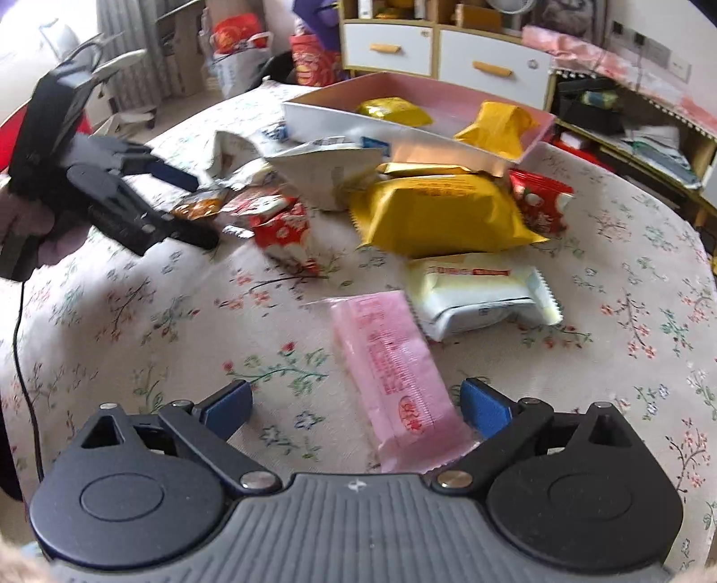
closer one (pixel (126,102), pixel (465,368)): pixel (465,368)
closer one (pixel (287,43), pixel (485,369)): pixel (485,369)
closer one (pixel (573,223), pixel (230,330)): pixel (230,330)
